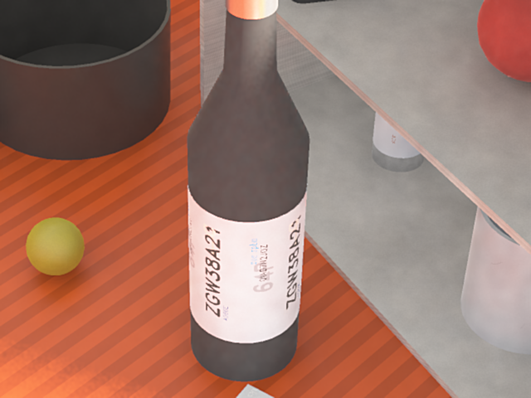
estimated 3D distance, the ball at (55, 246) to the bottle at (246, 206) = 210 millimeters.
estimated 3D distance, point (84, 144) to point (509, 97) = 371 millimeters.
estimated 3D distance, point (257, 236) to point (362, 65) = 152 millimeters.
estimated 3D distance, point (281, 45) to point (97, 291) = 279 millimeters.
